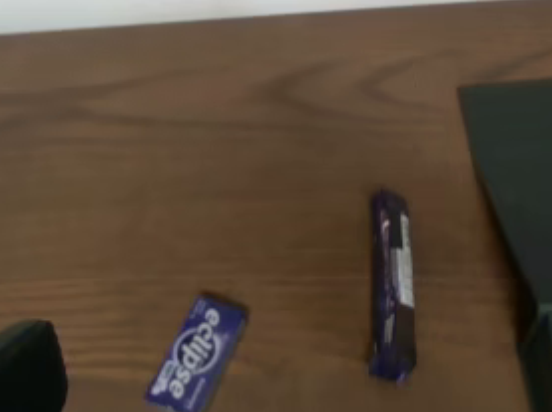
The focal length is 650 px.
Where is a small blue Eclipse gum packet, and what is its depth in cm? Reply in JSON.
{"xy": [182, 389], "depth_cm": 42.3}
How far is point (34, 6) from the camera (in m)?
0.654
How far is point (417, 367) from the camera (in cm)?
44.9
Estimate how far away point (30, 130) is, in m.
0.580
